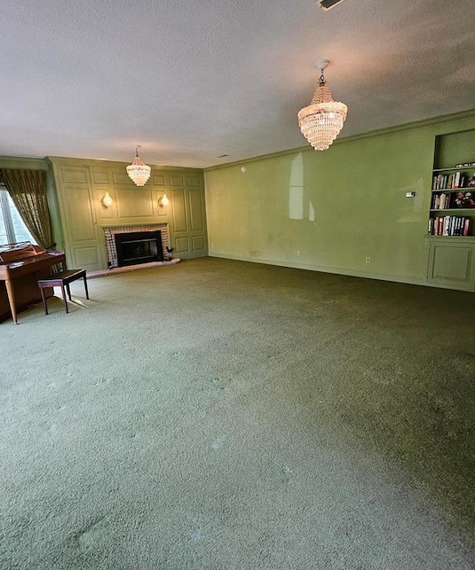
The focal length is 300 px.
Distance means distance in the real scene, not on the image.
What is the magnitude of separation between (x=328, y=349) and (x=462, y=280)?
10.7 feet

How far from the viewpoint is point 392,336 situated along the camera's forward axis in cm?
319

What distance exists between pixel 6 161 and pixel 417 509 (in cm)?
817

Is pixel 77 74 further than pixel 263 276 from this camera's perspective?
No

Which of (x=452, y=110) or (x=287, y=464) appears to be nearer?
(x=287, y=464)

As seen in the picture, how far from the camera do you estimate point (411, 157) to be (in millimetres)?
4769

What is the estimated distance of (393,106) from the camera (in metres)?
3.78

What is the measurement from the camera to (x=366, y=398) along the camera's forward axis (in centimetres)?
223

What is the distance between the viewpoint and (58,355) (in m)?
3.13

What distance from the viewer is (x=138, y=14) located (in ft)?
6.22

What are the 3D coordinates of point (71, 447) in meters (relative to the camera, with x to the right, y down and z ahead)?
(-1.02, 0.99, 1.93)

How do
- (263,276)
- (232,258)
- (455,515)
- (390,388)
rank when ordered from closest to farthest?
1. (455,515)
2. (390,388)
3. (263,276)
4. (232,258)

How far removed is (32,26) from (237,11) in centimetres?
143

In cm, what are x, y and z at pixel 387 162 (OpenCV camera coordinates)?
(266, -218, 504)

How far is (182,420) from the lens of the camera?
2109 millimetres

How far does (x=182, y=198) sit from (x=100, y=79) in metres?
5.63

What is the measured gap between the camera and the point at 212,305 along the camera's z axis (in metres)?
4.50

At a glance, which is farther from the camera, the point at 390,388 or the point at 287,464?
the point at 390,388

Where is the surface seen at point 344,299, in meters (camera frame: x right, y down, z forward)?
(1.63, 0.20, 4.48)

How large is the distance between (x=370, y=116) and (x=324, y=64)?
2.05 metres

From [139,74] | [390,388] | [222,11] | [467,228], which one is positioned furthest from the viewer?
[467,228]

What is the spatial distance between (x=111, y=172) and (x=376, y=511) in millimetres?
7779

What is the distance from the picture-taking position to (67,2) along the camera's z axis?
1.78m
